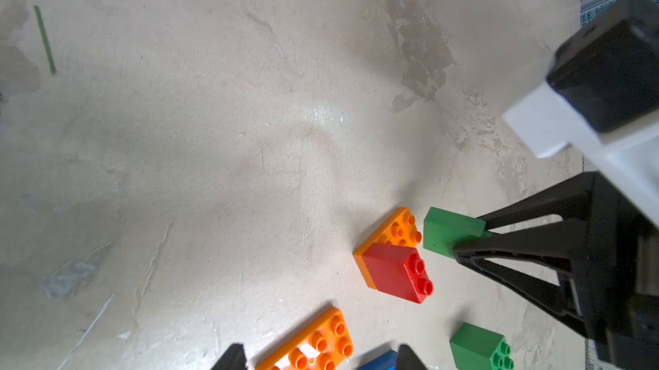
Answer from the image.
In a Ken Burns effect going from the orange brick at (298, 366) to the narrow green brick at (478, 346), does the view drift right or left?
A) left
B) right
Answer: B)
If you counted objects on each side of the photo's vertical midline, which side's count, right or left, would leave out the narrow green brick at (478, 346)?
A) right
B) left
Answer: B)
